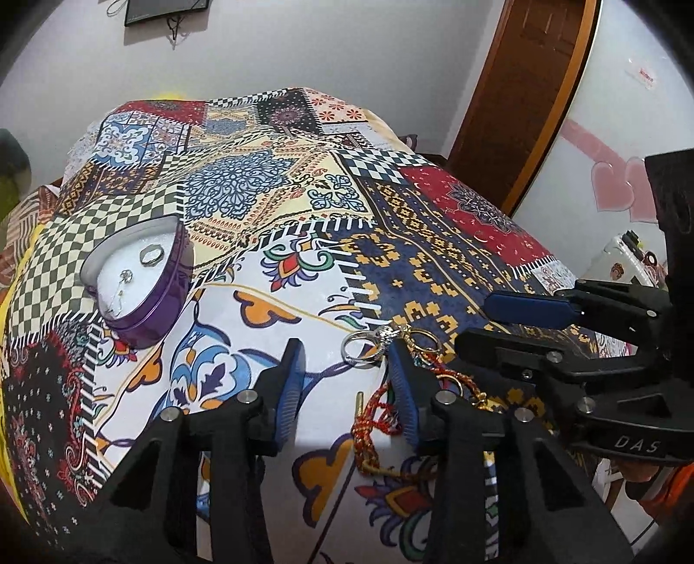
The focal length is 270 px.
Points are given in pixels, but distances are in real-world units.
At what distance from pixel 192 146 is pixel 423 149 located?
195.8cm

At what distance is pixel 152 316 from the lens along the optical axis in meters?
0.13

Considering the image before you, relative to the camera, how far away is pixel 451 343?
13.4 cm

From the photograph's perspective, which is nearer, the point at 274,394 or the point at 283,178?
the point at 274,394

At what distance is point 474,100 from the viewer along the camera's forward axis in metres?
1.52

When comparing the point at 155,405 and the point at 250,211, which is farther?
the point at 250,211

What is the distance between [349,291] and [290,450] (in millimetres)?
91

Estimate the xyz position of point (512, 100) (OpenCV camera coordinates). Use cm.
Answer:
(110.1, -119.3, 121.2)

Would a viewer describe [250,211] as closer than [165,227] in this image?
No

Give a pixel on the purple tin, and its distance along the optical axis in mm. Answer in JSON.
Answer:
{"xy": [148, 300], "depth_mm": 126}

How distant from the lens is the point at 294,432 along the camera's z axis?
0.10 meters

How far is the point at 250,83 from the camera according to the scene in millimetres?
1007

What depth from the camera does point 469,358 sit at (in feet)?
0.37

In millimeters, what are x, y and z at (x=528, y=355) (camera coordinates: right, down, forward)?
(74, 31, 87)

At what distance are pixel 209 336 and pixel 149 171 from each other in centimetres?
36.8

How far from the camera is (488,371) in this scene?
0.378 ft

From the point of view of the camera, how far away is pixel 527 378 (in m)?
0.09

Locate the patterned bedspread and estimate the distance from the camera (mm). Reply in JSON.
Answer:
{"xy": [269, 208], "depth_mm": 216}

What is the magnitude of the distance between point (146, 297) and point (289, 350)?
0.10 meters
